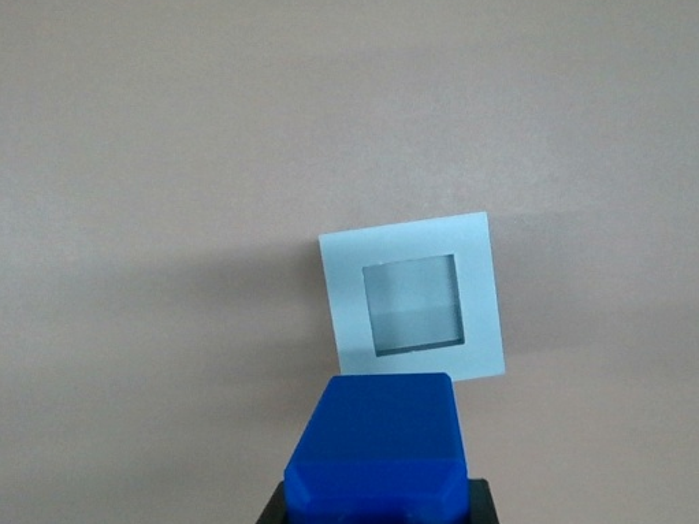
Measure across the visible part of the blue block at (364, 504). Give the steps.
True size: about 4.4 cm
Edge pixels: (288, 507), (468, 501)
Size in the image = sqrt((468 - 288)^2 + (507 - 501)^2) = 180 px
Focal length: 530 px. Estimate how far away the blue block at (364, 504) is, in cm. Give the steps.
Depth = focal length * true size / size in the image = 530 * 4.4 / 180 = 13.0 cm
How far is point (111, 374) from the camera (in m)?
0.362
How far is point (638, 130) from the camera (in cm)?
35.7
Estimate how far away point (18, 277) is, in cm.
35.0
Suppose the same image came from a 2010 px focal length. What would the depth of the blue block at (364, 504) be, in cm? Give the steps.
Depth = focal length * true size / size in the image = 2010 * 4.4 / 180 = 49.1 cm
